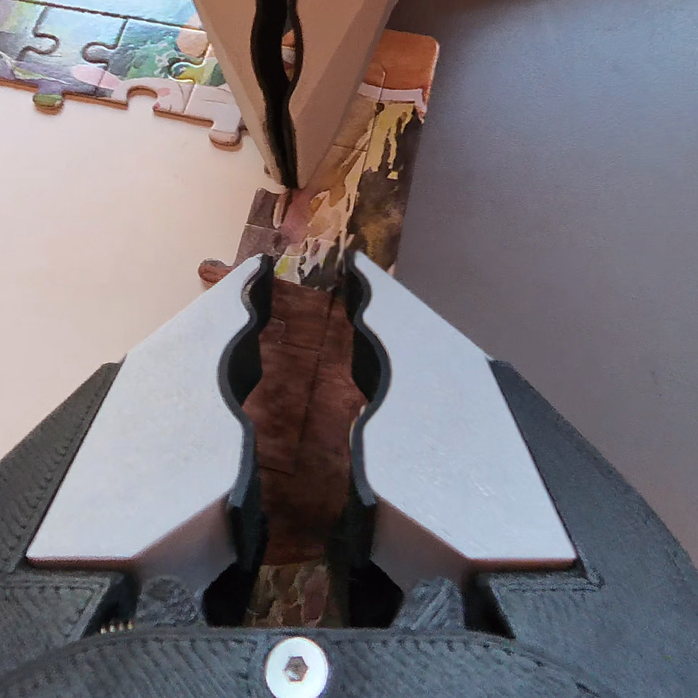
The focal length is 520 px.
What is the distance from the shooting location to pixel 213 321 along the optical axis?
0.104m

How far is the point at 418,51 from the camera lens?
0.573 feet

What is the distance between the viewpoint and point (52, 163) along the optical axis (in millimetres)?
160

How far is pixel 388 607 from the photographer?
0.456ft

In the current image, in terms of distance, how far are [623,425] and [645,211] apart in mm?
67

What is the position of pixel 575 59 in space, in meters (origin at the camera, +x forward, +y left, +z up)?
(0.177, -0.076, 0.100)

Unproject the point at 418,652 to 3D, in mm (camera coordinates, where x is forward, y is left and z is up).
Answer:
(55, -6, -29)

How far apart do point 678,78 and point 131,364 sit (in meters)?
0.196

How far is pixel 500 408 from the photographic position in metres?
0.088

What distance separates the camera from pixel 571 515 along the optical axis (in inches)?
2.86

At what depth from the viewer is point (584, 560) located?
0.068 metres

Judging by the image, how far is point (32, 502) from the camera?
0.070 meters

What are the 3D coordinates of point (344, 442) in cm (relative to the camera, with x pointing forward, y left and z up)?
(14.7, 0.2, -2.5)

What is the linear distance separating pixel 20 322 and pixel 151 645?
0.424 feet

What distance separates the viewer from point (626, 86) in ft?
0.575
